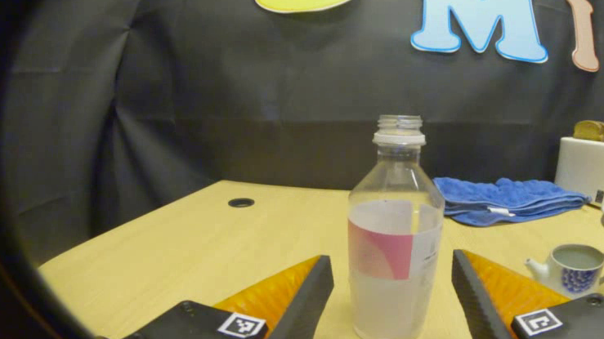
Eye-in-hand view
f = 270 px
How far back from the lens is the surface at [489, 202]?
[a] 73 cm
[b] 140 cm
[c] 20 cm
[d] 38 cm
d

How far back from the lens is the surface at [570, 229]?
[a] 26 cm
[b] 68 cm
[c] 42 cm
a

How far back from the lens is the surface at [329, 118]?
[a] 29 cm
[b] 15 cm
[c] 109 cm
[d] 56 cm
d

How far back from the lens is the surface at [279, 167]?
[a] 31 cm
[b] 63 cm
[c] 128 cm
b

